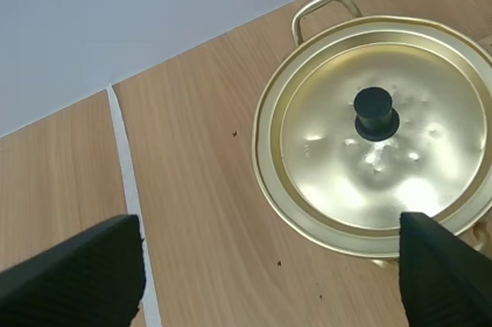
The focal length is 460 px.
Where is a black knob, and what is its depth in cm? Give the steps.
Pixel: (378, 120)
Edge pixels: (373, 88), (379, 140)
Span in the image = sqrt((379 - 373)^2 + (140 - 88)^2) = 52 px
Real span ≈ 3.3 cm
Distance = focal length * real span / span in the image = 460 * 3.3 / 52 = 29.2 cm
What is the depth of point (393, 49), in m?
0.32
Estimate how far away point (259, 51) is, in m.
0.44
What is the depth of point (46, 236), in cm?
39.8
